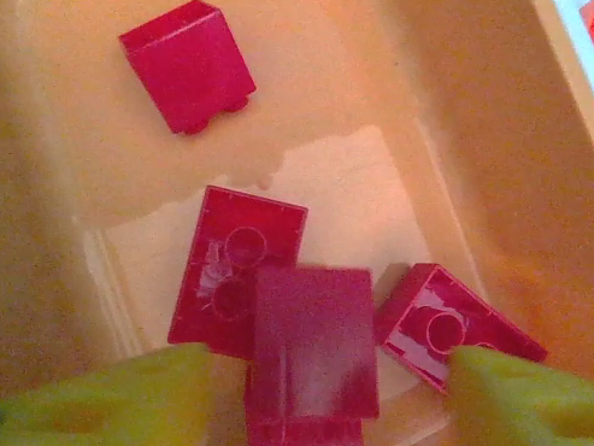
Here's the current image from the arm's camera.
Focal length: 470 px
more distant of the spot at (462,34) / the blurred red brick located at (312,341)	spot at (462,34)
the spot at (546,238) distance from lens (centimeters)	14
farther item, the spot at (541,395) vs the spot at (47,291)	spot at (47,291)
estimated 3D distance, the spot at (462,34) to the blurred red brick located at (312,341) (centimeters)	11
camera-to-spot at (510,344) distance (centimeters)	15
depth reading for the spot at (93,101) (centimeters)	16
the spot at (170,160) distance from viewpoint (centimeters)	16
